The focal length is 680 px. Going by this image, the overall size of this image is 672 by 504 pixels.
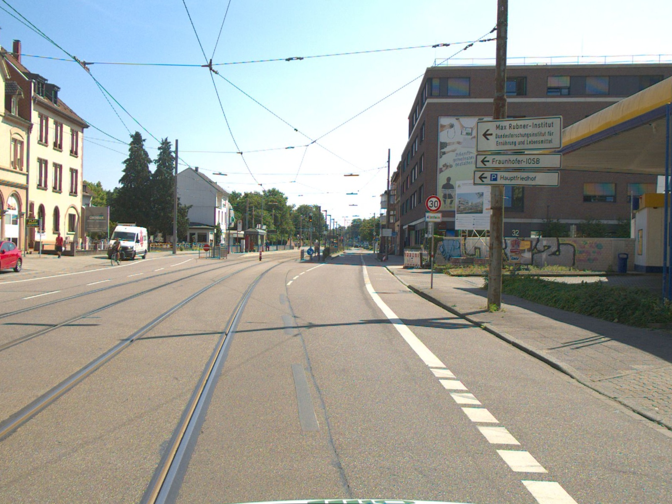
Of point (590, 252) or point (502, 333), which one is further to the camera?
point (590, 252)

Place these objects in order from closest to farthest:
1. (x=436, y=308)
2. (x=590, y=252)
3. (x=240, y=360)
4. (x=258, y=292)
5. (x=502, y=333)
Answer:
(x=240, y=360) → (x=502, y=333) → (x=436, y=308) → (x=258, y=292) → (x=590, y=252)

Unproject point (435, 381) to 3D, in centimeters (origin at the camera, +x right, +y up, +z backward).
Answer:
(116, -145, -799)

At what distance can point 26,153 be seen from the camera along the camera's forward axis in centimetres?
4992

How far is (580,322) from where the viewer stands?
45.4ft

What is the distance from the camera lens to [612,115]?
2070 centimetres

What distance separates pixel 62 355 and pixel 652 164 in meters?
27.3

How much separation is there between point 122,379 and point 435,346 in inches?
206

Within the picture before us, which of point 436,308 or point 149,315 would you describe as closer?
point 149,315

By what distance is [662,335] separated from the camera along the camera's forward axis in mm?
11898

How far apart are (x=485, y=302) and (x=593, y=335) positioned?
6929 millimetres

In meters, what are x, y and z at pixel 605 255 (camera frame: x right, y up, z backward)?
(14.55, -0.16, -36.89)

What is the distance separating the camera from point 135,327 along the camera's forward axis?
11.9 m

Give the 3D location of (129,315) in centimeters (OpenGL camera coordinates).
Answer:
(-419, -123, -1369)

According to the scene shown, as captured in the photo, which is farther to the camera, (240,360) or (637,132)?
(637,132)

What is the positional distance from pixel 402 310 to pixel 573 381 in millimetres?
8484

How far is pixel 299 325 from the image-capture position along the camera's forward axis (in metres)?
12.7

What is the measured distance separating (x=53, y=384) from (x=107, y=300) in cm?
1022

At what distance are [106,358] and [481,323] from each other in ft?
26.0

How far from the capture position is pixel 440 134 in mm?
63497

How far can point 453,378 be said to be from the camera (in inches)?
321

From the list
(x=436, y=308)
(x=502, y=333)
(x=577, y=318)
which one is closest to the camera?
(x=502, y=333)

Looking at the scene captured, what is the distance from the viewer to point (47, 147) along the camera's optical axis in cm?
5396
